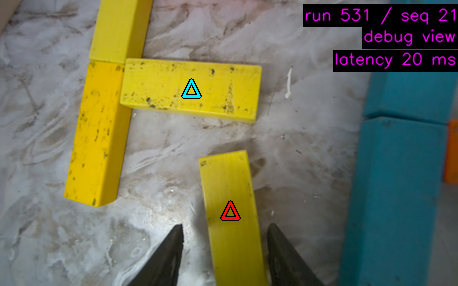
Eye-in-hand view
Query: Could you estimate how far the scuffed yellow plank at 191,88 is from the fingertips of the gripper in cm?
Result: 8.4 centimeters
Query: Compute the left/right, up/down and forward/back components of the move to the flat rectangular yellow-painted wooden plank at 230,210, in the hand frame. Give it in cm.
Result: 0.2 centimeters to the right, 1.8 centimeters up, 0.0 centimeters back
